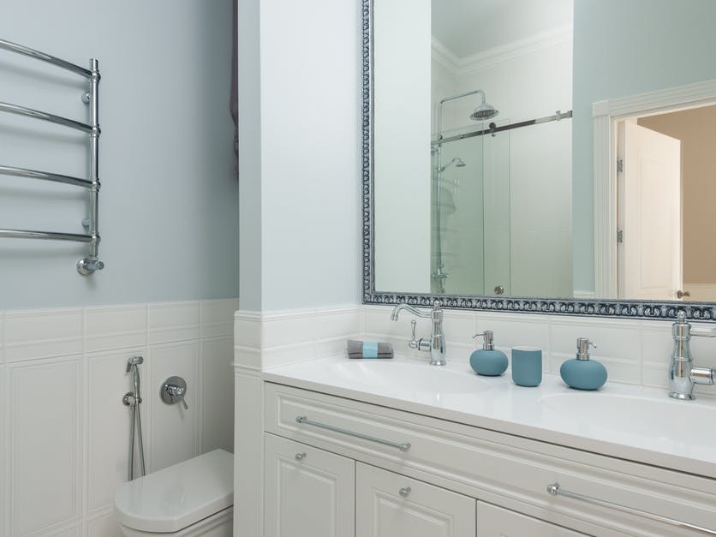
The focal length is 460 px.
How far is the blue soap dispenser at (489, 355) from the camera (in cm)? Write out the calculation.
Edges: (489, 330), (489, 377)
Real size ≈ 12.5 cm
Apparent size = 377 − 330 = 47 px
Distance = focal length × real size / apparent size = 460 × 12.5 / 47 = 122.3 cm
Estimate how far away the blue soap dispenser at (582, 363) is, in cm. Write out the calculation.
Edges: (583, 337), (583, 390)
Real size ≈ 12.4 cm
Apparent size = 390 − 337 = 53 px
Distance = focal length × real size / apparent size = 460 × 12.4 / 53 = 107.6 cm
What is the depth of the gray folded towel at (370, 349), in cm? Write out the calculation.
Edges: (346, 349), (393, 349)
Real size ≈ 14.9 cm
Apparent size = 393 − 346 = 47 px
Distance = focal length × real size / apparent size = 460 × 14.9 / 47 = 145.8 cm
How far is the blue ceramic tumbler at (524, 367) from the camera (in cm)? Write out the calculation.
Edges: (526, 347), (526, 387)
Real size ≈ 9.8 cm
Apparent size = 387 − 347 = 40 px
Distance = focal length × real size / apparent size = 460 × 9.8 / 40 = 112.7 cm
